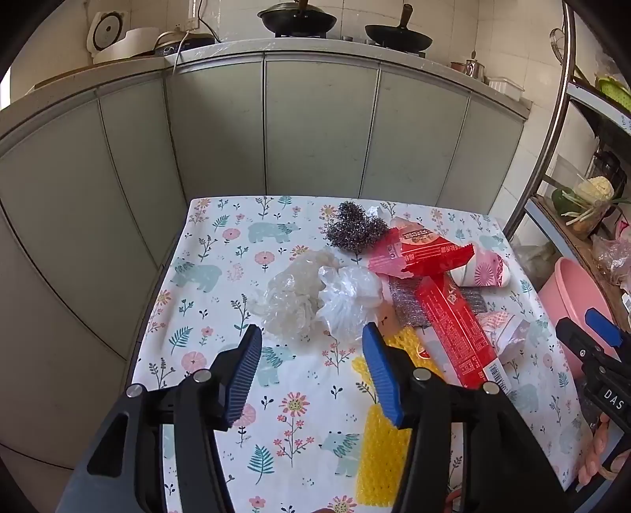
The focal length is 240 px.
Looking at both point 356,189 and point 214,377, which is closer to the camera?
point 214,377

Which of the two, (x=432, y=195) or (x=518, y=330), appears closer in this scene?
(x=518, y=330)

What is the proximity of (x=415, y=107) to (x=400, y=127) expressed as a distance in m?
0.108

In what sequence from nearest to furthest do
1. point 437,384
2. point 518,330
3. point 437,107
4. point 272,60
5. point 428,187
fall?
point 437,384 < point 518,330 < point 272,60 < point 437,107 < point 428,187

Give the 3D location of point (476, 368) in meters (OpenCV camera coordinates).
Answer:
(0.135, 0.083, 0.156)

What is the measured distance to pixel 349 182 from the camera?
38.33 inches

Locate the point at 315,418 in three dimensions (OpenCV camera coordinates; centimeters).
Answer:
(0.1, 11.5, 16.2)

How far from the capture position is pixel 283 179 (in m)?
0.950

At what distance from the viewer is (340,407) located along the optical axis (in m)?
0.169

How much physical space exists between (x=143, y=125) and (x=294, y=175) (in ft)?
2.041

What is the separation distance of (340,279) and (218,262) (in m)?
0.152

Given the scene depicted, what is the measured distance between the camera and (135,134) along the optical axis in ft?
1.698

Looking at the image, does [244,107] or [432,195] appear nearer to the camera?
[244,107]

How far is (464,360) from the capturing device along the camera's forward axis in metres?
0.172

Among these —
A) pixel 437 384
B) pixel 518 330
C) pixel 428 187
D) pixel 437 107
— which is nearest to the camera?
pixel 437 384

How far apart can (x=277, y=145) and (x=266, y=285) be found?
30.34 inches

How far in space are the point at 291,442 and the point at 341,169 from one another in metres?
0.954

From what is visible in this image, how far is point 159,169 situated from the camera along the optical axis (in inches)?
27.91

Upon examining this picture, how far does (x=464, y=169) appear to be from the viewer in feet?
2.967

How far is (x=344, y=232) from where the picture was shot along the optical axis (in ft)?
0.848

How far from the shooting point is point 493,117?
689 mm

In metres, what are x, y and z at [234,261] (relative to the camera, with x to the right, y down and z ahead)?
(-0.090, -0.008, 0.264)

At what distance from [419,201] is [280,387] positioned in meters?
1.096
